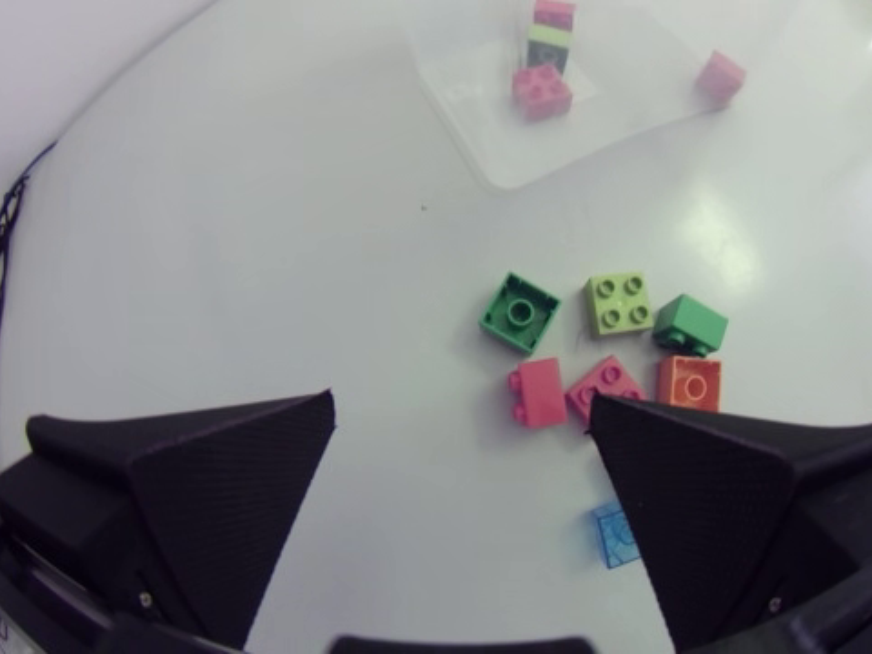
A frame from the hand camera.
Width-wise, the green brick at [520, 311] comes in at 3.3 cm.
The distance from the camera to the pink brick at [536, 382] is 18.7 cm.
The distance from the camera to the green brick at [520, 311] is 21.4 cm.
